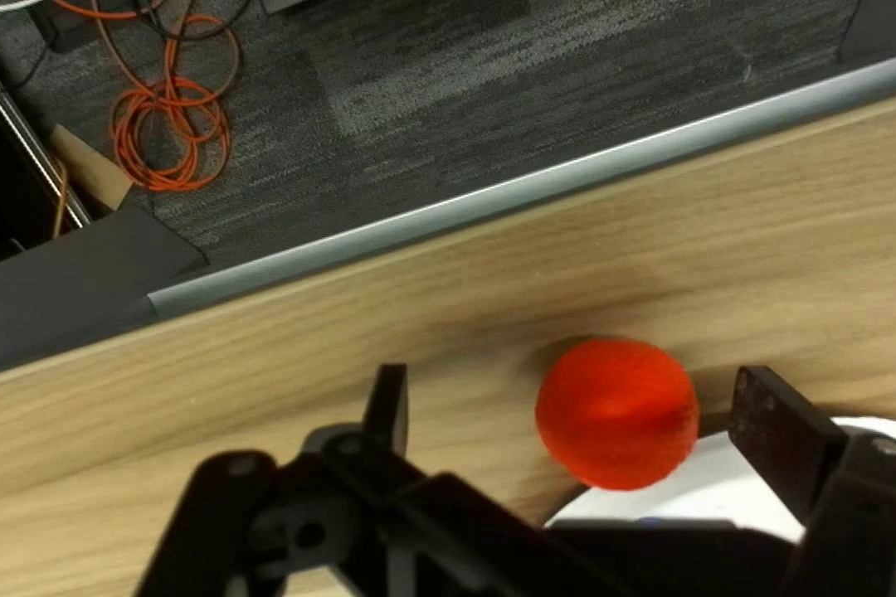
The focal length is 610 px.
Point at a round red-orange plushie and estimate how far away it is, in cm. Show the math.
Pixel: (615, 405)
Opposite edges: (536, 407), (698, 421)
Size in pixels = sqrt((698 - 536)**2 + (421 - 407)**2) = 163 px
Actual size ~ 4.4 cm
Depth = focal length * actual size / size in pixels = 610 * 4.4 / 163 = 16.5 cm
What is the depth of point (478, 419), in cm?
20.8
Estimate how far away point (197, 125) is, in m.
1.319
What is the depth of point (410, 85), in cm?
126.0
